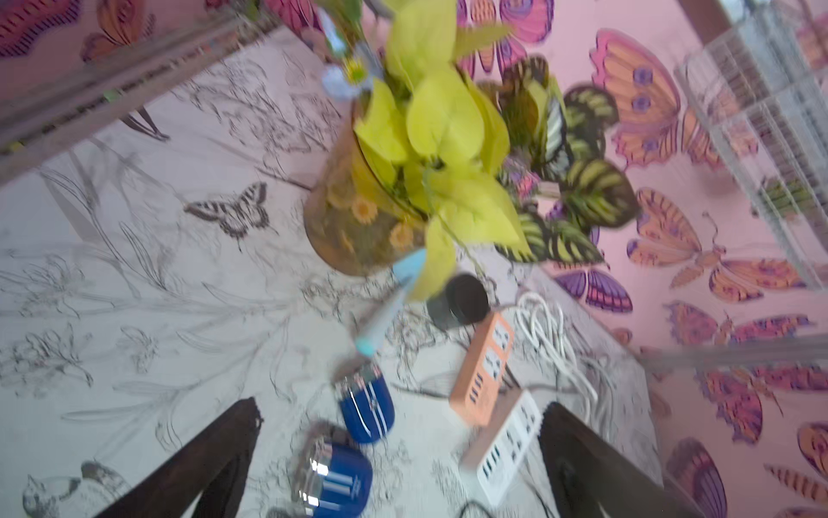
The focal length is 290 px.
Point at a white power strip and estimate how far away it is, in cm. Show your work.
Location: (490, 462)
Opposite edges: (472, 495), (529, 392)
Span in pixels = √((529 - 472)² + (495 - 392)²) = 118 px
True span ≈ 16.1 cm
Depth = focal length · true span / span in pixels = 290 · 16.1 / 118 = 39.6 cm
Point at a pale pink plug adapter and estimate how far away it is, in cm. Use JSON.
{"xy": [472, 398], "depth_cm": 38.3}
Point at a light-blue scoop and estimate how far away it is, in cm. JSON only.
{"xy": [369, 335], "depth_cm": 34.8}
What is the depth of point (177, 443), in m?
0.240
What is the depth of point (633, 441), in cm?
62.1
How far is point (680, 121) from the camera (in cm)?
42.0
